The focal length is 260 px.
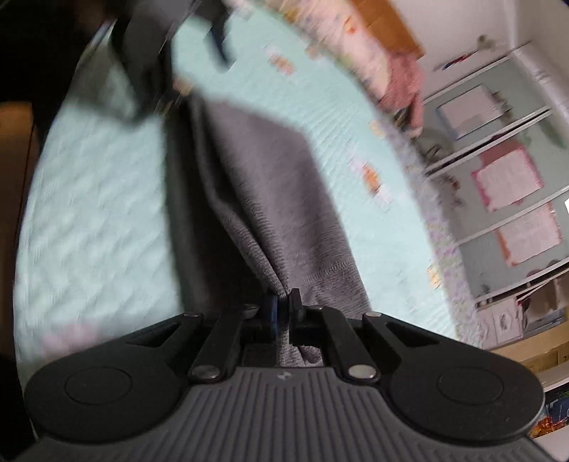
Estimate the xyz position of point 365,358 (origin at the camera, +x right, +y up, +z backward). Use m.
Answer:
(0.021, -0.034, -0.062)

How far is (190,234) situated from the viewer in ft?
0.642

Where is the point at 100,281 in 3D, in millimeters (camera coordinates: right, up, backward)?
(-117, -32, -135)

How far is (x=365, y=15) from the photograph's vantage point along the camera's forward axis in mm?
1204

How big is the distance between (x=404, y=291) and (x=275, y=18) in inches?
36.80

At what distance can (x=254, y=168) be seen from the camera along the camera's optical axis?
209 mm

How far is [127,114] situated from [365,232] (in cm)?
38.5

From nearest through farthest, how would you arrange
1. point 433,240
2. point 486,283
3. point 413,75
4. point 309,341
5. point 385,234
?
point 309,341, point 385,234, point 433,240, point 413,75, point 486,283

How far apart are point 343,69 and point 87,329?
1.263 metres

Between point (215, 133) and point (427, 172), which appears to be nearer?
point (215, 133)

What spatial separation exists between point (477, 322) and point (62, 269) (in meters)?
1.649

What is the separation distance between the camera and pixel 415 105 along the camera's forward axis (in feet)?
4.289

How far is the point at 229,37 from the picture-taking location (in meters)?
0.399

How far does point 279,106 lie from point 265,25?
434 millimetres

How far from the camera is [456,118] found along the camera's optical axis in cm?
202.8

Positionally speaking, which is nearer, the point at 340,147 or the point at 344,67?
the point at 340,147

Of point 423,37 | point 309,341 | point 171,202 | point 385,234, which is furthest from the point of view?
point 423,37

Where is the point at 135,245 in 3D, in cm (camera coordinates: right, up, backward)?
(-10.5, -1.0, -16.2)

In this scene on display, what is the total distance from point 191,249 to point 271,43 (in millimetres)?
600

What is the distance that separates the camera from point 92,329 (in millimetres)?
120

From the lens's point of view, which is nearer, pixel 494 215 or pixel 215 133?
pixel 215 133

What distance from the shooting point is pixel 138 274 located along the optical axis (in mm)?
156

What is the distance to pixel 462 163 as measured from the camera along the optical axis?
6.569 ft
